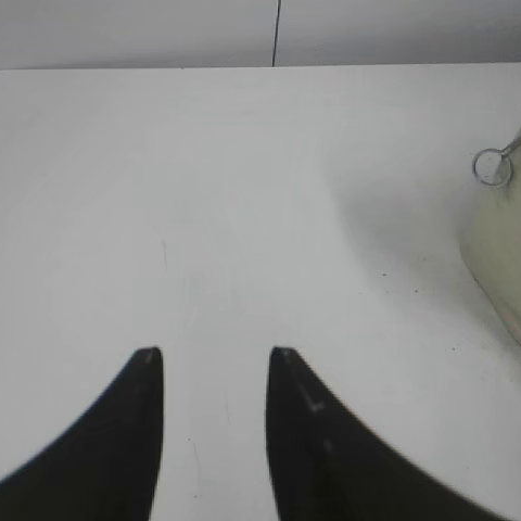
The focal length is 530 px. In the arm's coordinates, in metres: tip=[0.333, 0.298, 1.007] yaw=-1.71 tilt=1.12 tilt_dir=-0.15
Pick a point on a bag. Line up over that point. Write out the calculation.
Bag: pixel (511, 250)
Going straight down, the gripper lands: below the picture
Gap right in the picture ~ 0.225 m
Gap up in the picture ~ 0.206 m
Picture right, in the arm's axes = (cos(yaw), sin(yaw)) = (cos(-1.71), sin(-1.71)) = (-0.139, -0.990)
Picture up, in the arm's axes = (-sin(yaw), cos(yaw)) = (0.990, -0.139)
Move = gap right * picture right + gap up * picture up = 0.225 * (-0.139, -0.990) + 0.206 * (0.990, -0.139) = (0.173, -0.251) m
Goal = tip + move = (0.333, 0.298) + (0.173, -0.251) = (0.506, 0.047) m
Length of the move = sqrt(0.173**2 + (-0.251)**2) = 0.305 m
Lined up before the move (within 0.02 m)? 0.305 >= 0.02, so no
